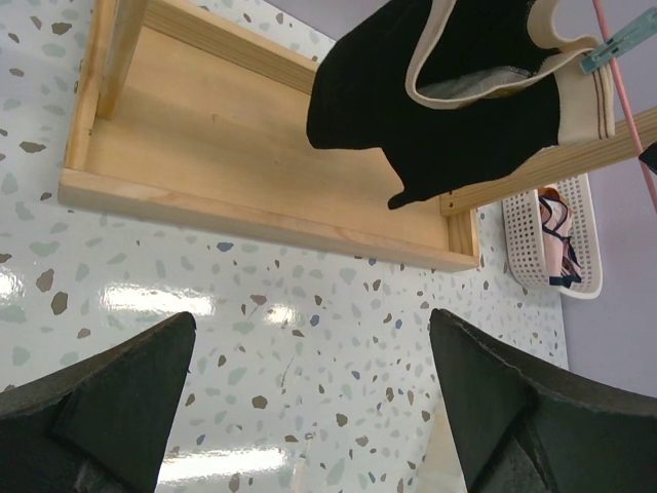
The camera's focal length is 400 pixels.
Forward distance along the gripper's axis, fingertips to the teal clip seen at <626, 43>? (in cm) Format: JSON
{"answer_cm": 19.3}
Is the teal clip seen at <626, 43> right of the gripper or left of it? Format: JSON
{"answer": "right"}
